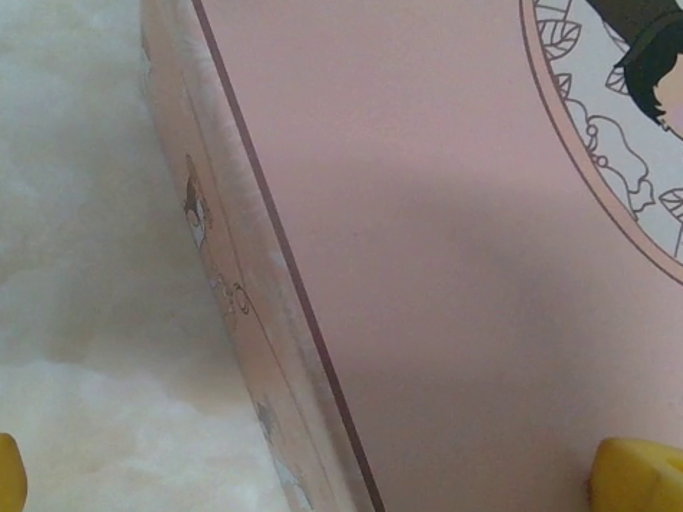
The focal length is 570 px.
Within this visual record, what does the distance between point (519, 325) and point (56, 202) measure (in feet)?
0.425

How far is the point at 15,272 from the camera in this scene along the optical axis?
0.493ft

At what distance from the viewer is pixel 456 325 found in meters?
0.096

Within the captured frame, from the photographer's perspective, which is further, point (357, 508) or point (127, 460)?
point (127, 460)

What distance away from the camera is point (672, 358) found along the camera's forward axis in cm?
10.8

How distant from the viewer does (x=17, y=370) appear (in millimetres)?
146

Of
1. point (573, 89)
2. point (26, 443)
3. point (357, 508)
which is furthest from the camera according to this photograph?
point (26, 443)

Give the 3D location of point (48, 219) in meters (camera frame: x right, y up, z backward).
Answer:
(-0.084, 0.011, -0.156)

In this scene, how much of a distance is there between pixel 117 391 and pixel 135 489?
0.089 ft

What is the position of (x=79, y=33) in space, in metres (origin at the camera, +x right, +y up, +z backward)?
(-0.081, 0.069, -0.169)

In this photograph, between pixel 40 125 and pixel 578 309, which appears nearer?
pixel 578 309

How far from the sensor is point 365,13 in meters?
0.101

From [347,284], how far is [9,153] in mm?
121

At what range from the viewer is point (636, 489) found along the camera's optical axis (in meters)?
0.085

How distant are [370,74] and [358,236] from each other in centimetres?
2.9

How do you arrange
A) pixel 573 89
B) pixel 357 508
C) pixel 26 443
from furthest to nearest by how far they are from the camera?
pixel 26 443, pixel 573 89, pixel 357 508

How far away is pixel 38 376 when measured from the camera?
0.147m

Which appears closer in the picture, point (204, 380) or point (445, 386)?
point (445, 386)

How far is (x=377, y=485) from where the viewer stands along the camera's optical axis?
87 millimetres

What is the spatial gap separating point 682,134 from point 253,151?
0.288 ft

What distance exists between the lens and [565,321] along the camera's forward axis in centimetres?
10.2

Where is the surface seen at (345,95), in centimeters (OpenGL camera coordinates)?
(0.1, 2.7, -9.7)
